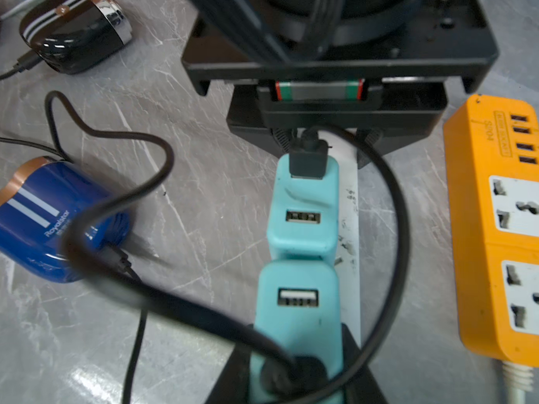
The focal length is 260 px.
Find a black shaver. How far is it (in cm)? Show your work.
Pixel: (77, 26)
Edges: (37, 54), (117, 3)
Apparent size = √((117 - 37)² + (54 - 3)²) = 95 px
Real size ≈ 6.9 cm
Depth = focal length × real size / apparent size = 260 × 6.9 / 95 = 18.9 cm
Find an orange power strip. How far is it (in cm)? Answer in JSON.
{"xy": [512, 228], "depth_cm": 15.4}
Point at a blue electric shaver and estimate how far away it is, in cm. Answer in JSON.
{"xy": [49, 219], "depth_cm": 14.7}
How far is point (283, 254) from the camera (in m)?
0.101
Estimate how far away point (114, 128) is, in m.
0.202
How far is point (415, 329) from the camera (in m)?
0.161
